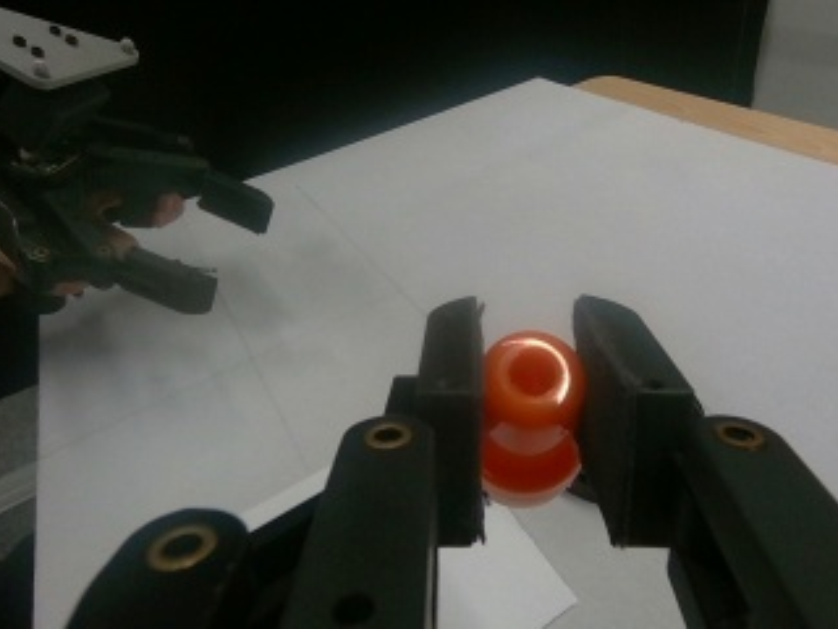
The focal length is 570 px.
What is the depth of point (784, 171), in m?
0.392
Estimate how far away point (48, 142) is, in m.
0.253
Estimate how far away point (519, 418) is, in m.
0.091
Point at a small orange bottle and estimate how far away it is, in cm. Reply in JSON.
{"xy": [535, 383], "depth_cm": 9.4}
